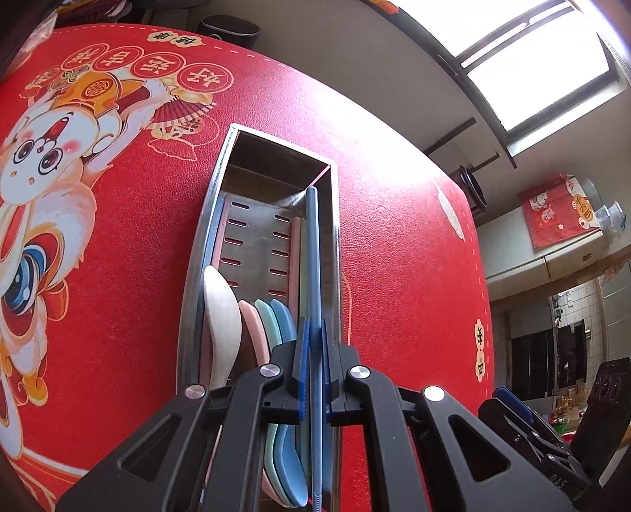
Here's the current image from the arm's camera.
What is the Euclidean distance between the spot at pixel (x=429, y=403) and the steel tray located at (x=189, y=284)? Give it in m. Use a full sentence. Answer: From the spot at pixel (x=429, y=403) to the steel tray located at (x=189, y=284) it is 0.114 meters.
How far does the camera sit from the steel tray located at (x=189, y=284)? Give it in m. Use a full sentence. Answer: The depth of the steel tray located at (x=189, y=284) is 0.109 meters.
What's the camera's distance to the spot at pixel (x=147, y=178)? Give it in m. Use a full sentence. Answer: The camera sees the spot at pixel (x=147, y=178) at a depth of 0.147 meters.
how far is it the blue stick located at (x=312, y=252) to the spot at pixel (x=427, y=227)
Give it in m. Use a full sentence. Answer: The spot at pixel (x=427, y=227) lies at a distance from the blue stick located at (x=312, y=252) of about 0.271 meters.
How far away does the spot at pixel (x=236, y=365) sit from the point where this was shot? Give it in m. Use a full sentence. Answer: In this image, the depth of the spot at pixel (x=236, y=365) is roughly 0.137 meters.
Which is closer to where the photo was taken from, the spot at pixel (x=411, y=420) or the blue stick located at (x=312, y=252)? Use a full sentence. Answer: The nearer to the camera, of the spot at pixel (x=411, y=420) and the blue stick located at (x=312, y=252), is the spot at pixel (x=411, y=420).
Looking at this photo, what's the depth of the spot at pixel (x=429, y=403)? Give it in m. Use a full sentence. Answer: In this image, the depth of the spot at pixel (x=429, y=403) is roughly 0.062 meters.
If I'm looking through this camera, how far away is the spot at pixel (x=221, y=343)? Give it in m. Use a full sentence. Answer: The range from the camera to the spot at pixel (x=221, y=343) is 0.120 meters.
